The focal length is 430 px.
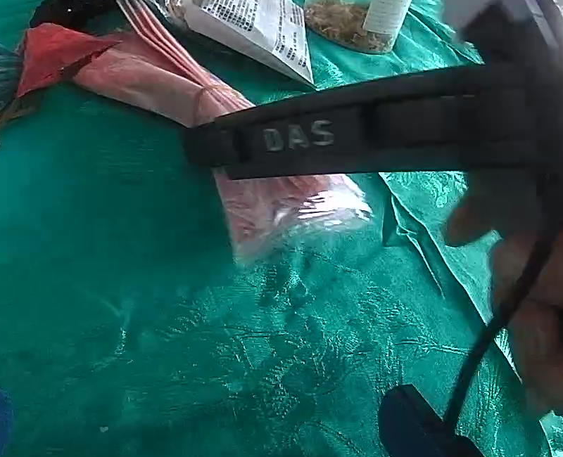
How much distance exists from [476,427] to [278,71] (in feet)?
0.746

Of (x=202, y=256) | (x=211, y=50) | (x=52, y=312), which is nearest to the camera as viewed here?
(x=52, y=312)

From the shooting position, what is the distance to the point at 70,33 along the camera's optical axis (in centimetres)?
18.7

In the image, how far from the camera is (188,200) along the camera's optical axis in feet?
0.615

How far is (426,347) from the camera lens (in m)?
0.173

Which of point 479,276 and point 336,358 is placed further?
point 479,276

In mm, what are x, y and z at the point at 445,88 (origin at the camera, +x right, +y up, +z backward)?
(33, 27, -78)

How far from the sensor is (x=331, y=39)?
1.102 ft

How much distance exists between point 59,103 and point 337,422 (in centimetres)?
21.0

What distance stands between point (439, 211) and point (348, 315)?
0.095 m

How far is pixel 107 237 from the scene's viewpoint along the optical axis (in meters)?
0.165

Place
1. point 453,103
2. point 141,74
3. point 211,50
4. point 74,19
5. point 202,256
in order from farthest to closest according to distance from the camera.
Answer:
point 211,50, point 74,19, point 141,74, point 202,256, point 453,103

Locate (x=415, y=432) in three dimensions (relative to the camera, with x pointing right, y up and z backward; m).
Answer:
(0.034, -0.047, -0.093)

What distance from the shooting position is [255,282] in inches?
6.70

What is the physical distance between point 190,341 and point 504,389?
14.2 cm

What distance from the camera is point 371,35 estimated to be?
1.069 feet

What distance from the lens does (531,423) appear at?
0.163 metres

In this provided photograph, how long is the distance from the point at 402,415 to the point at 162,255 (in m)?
0.109

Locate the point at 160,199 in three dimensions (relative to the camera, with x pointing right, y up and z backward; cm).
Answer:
(-5.3, 1.3, -18.4)

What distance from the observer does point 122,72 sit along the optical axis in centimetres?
19.9

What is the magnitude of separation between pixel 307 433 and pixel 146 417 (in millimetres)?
55

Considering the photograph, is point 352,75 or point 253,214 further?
point 352,75
